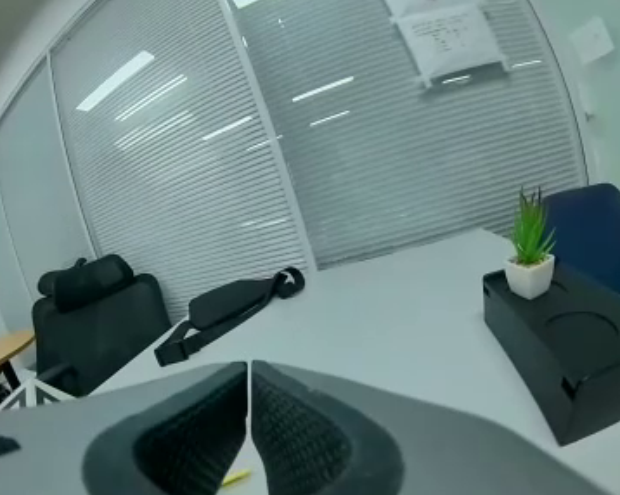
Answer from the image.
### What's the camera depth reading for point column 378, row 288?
roughly 63.9 cm

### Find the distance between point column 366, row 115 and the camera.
roughly 78.1 cm

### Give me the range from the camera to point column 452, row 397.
roughly 27.8 cm

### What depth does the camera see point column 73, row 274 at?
roughly 77.3 cm

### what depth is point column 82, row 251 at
roughly 104.1 cm

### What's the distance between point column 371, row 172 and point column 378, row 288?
roughly 38.2 cm

